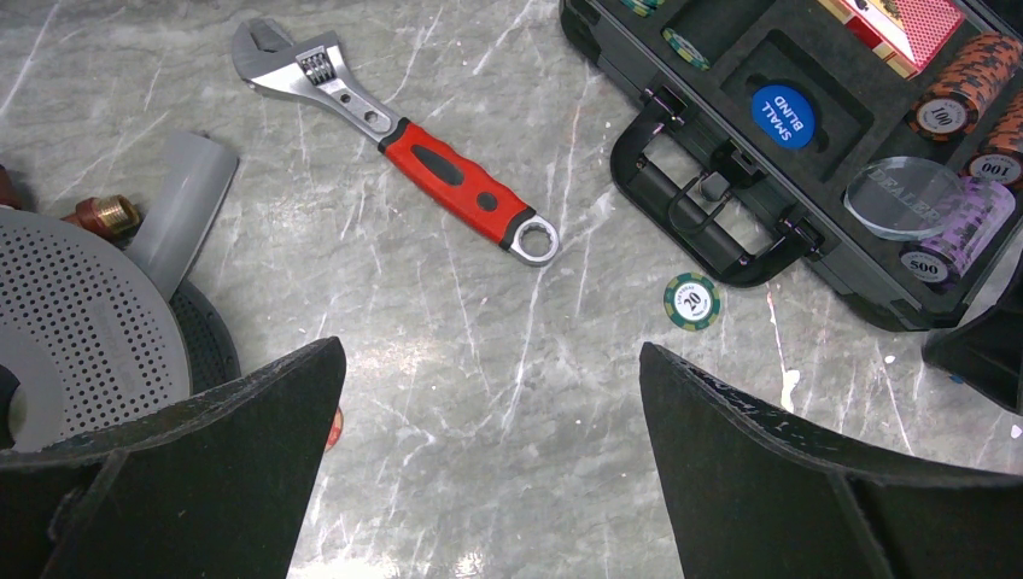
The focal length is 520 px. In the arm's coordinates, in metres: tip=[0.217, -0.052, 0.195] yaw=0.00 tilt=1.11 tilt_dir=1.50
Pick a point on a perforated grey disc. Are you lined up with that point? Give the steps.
Perforated grey disc: at (72, 326)
Spot straight below the gripper: (458, 383)
Offset right in the image ≈ -0.189 m
Offset up in the image ≈ 0.020 m
Image right, in the arm's axes = (cos(yaw), sin(yaw)) = (cos(0.00), sin(0.00)) = (1.000, 0.000)
Image up, in the arm's axes = (-sin(yaw), cos(yaw)) = (0.000, 1.000)
Move = offset right × image right + offset up × image up = -0.189 × (1.000, 0.000) + 0.020 × (0.000, 1.000) = (-0.189, 0.020) m
New position = tip + move = (0.217, -0.052) + (-0.189, 0.020) = (0.028, -0.032) m
Distance to move = √((-0.189)² + 0.020²) = 0.190 m
Lined up (within 0.02 m)? 0.190 ≥ 0.02, so no
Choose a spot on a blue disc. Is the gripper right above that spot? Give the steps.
Blue disc: at (782, 115)
Spot straight below the gripper: (458, 383)
Offset right in the image ≈ 0.211 m
Offset up in the image ≈ 0.181 m
Image right, in the arm's axes = (cos(yaw), sin(yaw)) = (cos(0.00), sin(0.00)) = (1.000, 0.000)
Image up, in the arm's axes = (-sin(yaw), cos(yaw)) = (0.000, 1.000)
Move = offset right × image right + offset up × image up = 0.211 × (1.000, 0.000) + 0.181 × (0.000, 1.000) = (0.211, 0.181) m
New position = tip + move = (0.217, -0.052) + (0.211, 0.181) = (0.428, 0.129) m
Distance to move = √(0.211² + 0.181²) = 0.278 m
Lined up (within 0.02 m)? 0.278 ≥ 0.02, so no
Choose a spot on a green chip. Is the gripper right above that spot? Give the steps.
Green chip: at (694, 300)
Spot straight below the gripper: (458, 383)
Offset right in the image ≈ 0.159 m
Offset up in the image ≈ 0.059 m
Image right, in the arm's axes = (cos(yaw), sin(yaw)) = (cos(0.00), sin(0.00)) = (1.000, 0.000)
Image up, in the arm's axes = (-sin(yaw), cos(yaw)) = (0.000, 1.000)
Move = offset right × image right + offset up × image up = 0.159 × (1.000, 0.000) + 0.059 × (0.000, 1.000) = (0.159, 0.059) m
New position = tip + move = (0.217, -0.052) + (0.159, 0.059) = (0.376, 0.007) m
Distance to move = √(0.159² + 0.059²) = 0.170 m
Lined up (within 0.02 m)? 0.170 ≥ 0.02, so no
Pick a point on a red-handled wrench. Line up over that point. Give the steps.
Red-handled wrench: at (445, 182)
Spot straight below the gripper: (458, 383)
Offset right in the image ≈ -0.013 m
Offset up in the image ≈ 0.127 m
Image right, in the arm's axes = (cos(yaw), sin(yaw)) = (cos(0.00), sin(0.00)) = (1.000, 0.000)
Image up, in the arm's axes = (-sin(yaw), cos(yaw)) = (0.000, 1.000)
Move = offset right × image right + offset up × image up = -0.013 × (1.000, 0.000) + 0.127 × (0.000, 1.000) = (-0.013, 0.127) m
New position = tip + move = (0.217, -0.052) + (-0.013, 0.127) = (0.204, 0.075) m
Distance to move = √((-0.013)² + 0.127²) = 0.128 m
Already lined up (within 0.02 m)? 0.128 ≥ 0.02, so no
